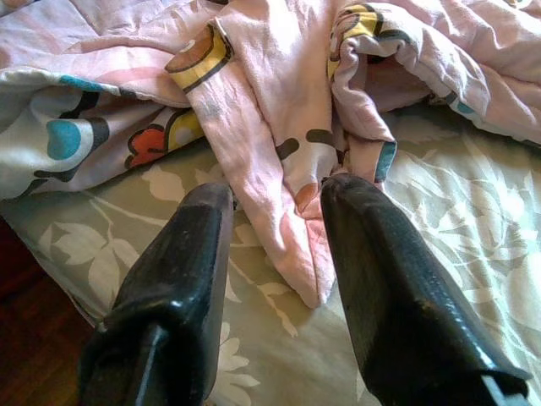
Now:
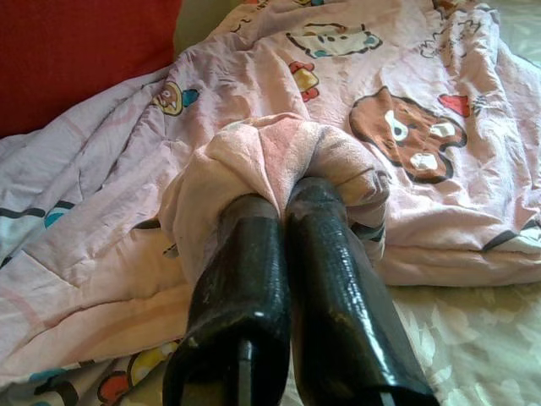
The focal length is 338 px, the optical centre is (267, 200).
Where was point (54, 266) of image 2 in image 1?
[94, 22]
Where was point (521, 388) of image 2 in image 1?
out of view
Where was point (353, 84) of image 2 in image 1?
out of view
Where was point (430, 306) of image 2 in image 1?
[524, 170]
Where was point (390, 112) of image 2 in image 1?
out of view
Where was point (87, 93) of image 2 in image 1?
out of view
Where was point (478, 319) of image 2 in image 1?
out of view
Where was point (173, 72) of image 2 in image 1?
out of view
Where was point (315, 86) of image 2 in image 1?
out of view
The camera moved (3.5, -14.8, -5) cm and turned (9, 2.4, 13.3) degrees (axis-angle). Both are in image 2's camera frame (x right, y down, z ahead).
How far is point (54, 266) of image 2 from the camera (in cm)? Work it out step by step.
Same point in image 1: (94, 22)
Lens distortion: small
Without the rotation = (94, 22) rotated by (-9, -2.4, -13.3) degrees = (57, 125)
Disparity in y = 125 - 266 = -141 px
Pixels from centre = 125 - 200 = -75 px
Depth = (focal length × move down - pixels from centre × move ahead) / disparity = (338 × (-14.8) - (-75) × (-5)) / (-141) = (-5002.4 - 375) / (-141) = -5377.4 / (-141) = 38.1 cm
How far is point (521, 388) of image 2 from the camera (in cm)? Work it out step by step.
Same point in image 1: out of view, so can't triangulate
Estimated depth ≈ 31.7 cm
